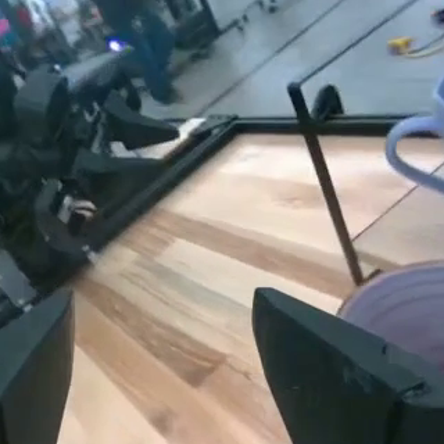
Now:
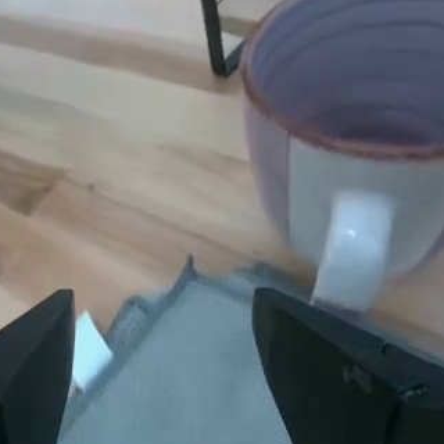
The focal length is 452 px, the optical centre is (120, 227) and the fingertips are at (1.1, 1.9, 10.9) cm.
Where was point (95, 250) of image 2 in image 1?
[243, 428]
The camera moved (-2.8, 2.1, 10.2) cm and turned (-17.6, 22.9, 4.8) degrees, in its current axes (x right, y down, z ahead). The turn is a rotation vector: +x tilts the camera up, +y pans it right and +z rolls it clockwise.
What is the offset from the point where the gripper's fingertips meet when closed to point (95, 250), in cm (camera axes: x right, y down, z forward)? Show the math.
In image 1: (243, 428)
Lens distortion: small, but the point shifts too little to triangulate reliably
Depth ~ 24.7 cm
Right of the camera = (x - centre x) * depth / focal length = (95 - 120) * 24.7 / 452 = -1.4 cm
Down from the camera = (y - centre y) * depth / focal length = (250 - 227) * 24.7 / 452 = 1.3 cm
Offset = (right, down, depth) - fingertips = (-1.4, 1.3, 24.7) - (1.1, 1.9, 10.9) = (-2.5, -0.6, 13.8) cm
Between the fingers? no
